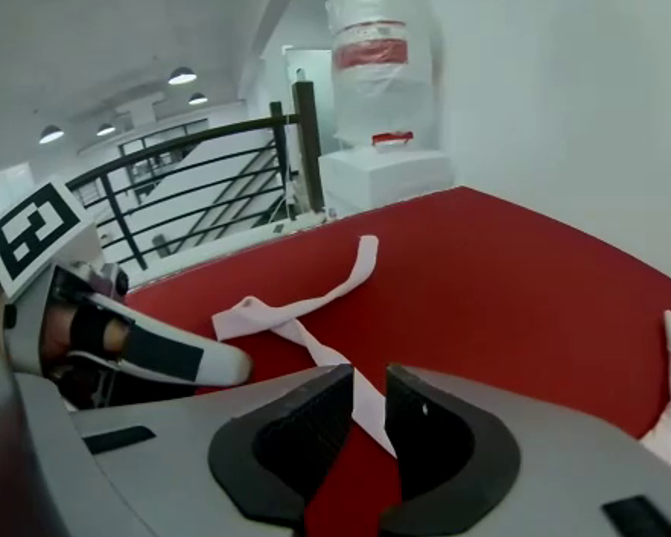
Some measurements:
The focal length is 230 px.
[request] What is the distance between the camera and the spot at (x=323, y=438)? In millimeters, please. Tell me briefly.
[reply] The spot at (x=323, y=438) sits about 83 millimetres away.
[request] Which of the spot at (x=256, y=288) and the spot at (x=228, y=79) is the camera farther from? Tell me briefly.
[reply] Probably the spot at (x=228, y=79).
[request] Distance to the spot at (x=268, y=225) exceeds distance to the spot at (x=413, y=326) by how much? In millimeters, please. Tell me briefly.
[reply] 1838 millimetres.
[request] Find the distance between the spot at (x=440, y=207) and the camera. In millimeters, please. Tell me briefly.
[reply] Maybe 443 millimetres.
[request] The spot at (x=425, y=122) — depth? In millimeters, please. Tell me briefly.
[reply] 486 millimetres from the camera.
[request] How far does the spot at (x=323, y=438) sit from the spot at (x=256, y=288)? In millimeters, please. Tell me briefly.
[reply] I'd say 240 millimetres.
